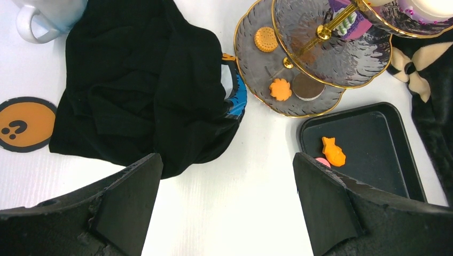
- Camera view: the black cloth at <143, 106> left or right of the gripper?
- Left!
- Exercise: find the lateral displacement from the fingertips to the white mug at <55, 13>.
- Probably 9.3 inches to the left.
- from the fingertips, is the round cookie at <266, 42> under 7.1 inches away
- nope
